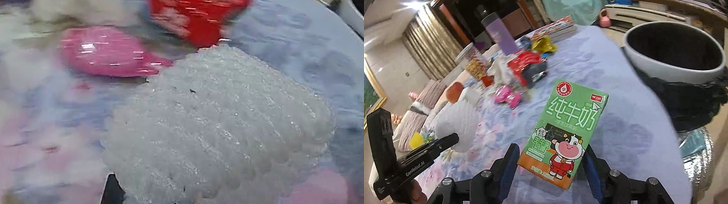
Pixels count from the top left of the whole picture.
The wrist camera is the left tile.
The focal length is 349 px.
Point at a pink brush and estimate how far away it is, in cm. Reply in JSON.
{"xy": [104, 53], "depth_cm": 22.9}
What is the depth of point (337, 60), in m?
0.27
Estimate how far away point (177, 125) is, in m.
0.11
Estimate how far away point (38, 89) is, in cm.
21.6
